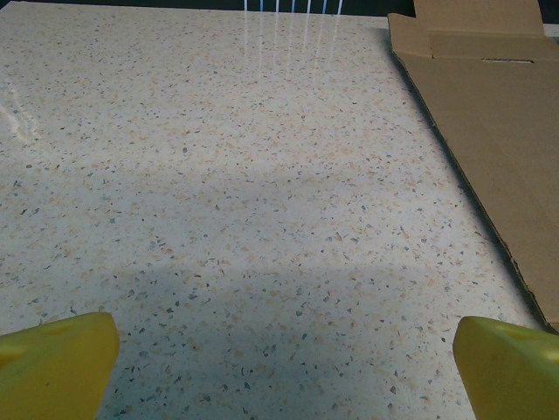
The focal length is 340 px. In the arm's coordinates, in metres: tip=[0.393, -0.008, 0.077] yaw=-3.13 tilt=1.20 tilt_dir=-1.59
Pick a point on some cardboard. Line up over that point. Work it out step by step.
Cardboard: at (480, 60)
Going straight down, the gripper lands at: (272, 394)
Offset right in the image ~ 0.205 m
Offset up in the image ~ 0.312 m
Image right, in the arm's axes = (cos(yaw), sin(yaw)) = (cos(-3.13), sin(-3.13)) = (-1.000, -0.012)
Image up, in the arm's axes = (-sin(yaw), cos(yaw)) = (0.012, -1.000)
Move = offset right * image right + offset up * image up = 0.205 * (-1.000, -0.012) + 0.312 * (0.012, -1.000) = (-0.201, -0.314) m
Target = tip + move = (0.393, -0.008) + (-0.201, -0.314) = (0.192, -0.322) m
Length of the move = sqrt((-0.201)**2 + (-0.314)**2) = 0.373 m
Lined up to begin with (within 0.02 m)? 0.373 >= 0.02, so no
